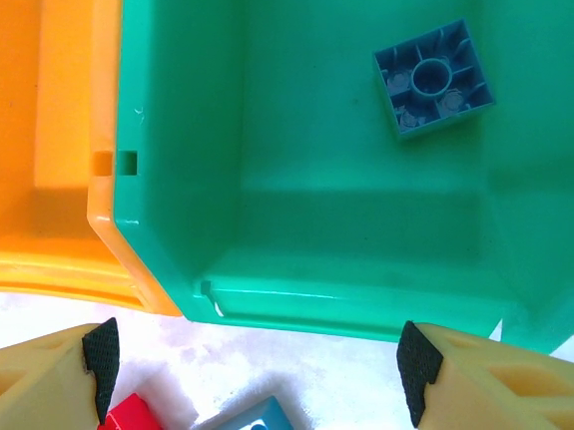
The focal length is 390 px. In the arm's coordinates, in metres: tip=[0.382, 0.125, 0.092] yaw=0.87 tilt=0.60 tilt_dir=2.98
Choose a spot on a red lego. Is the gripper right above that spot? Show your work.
Red lego: pixel (135, 415)
Going straight down, the gripper lands at: (295, 307)
Gap right in the image ≈ -0.083 m
Gap up in the image ≈ -0.062 m
Image right, in the arm's axes = (cos(yaw), sin(yaw)) = (cos(0.87), sin(0.87)) = (0.645, 0.764)
Image up, in the arm's axes = (-sin(yaw), cos(yaw)) = (-0.764, 0.645)
Move = gap right * image right + gap up * image up = -0.083 * (0.645, 0.764) + (-0.062) * (-0.764, 0.645) = (-0.006, -0.103) m
Target = tip + move = (0.382, 0.125) + (-0.006, -0.103) = (0.376, 0.022) m
Length of the move = sqrt((-0.006)^2 + (-0.103)^2) = 0.103 m
Lined up (within 0.02 m)? 0.103 >= 0.02, so no
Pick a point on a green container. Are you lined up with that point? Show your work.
Green container: pixel (335, 201)
Going straight down, the gripper lands at: (295, 307)
Gap right in the image ≈ 0.009 m
Gap up in the image ≈ 0.038 m
Image right, in the arm's axes = (cos(yaw), sin(yaw)) = (cos(0.87), sin(0.87)) = (0.645, 0.764)
Image up, in the arm's axes = (-sin(yaw), cos(yaw)) = (-0.764, 0.645)
Move = gap right * image right + gap up * image up = 0.009 * (0.645, 0.764) + 0.038 * (-0.764, 0.645) = (-0.023, 0.031) m
Target = tip + move = (0.382, 0.125) + (-0.023, 0.031) = (0.359, 0.156) m
Length of the move = sqrt((-0.023)^2 + 0.031^2) = 0.039 m
Lined up (within 0.02 m)? 0.039 >= 0.02, so no
